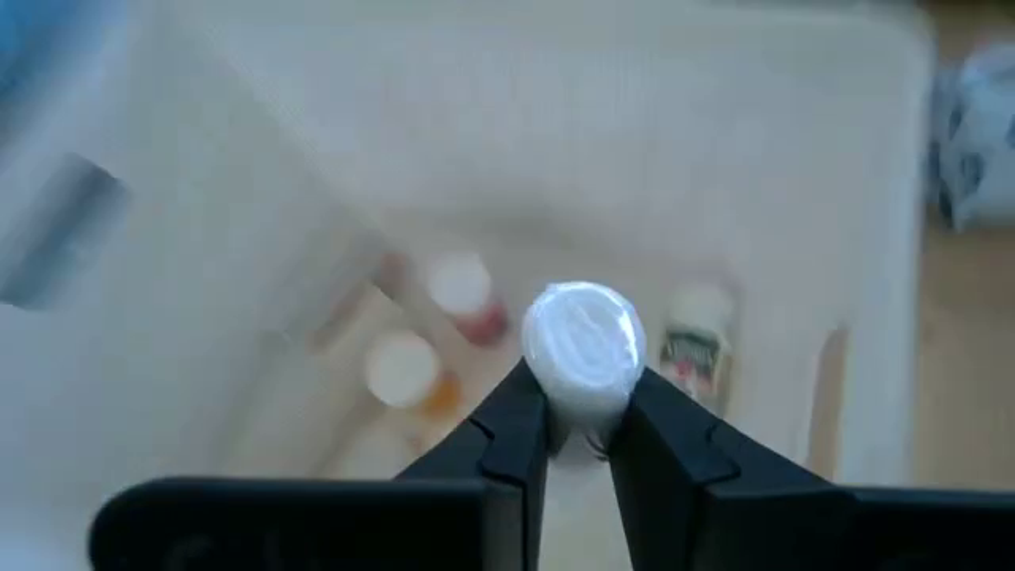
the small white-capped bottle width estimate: 0.021 m
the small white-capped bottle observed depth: 0.089 m
